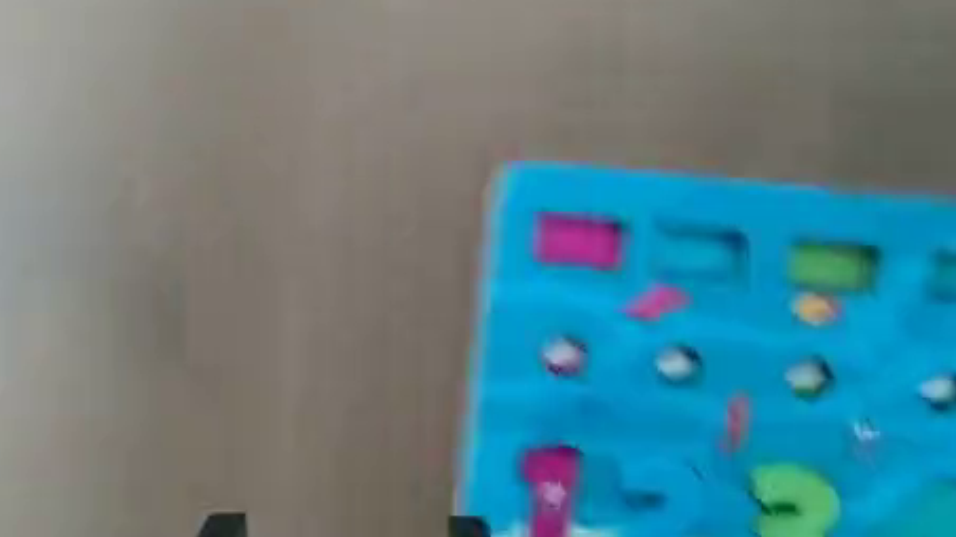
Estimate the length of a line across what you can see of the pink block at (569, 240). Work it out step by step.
Physical span: about 2.3 cm
Edges: (538, 237), (622, 245)
Span in pixels = sqrt((622 - 538)^2 + (245 - 237)^2) = 84 px
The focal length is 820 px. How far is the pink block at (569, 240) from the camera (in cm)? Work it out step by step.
Distance = focal length * physical span / span in pixels = 820 * 2.3 / 84 = 22.5 cm
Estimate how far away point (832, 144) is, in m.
0.226
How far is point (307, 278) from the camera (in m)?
0.238
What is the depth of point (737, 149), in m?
0.227
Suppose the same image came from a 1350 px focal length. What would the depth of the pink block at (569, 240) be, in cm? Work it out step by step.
Distance = focal length * physical span / span in pixels = 1350 * 2.3 / 84 = 37.0 cm
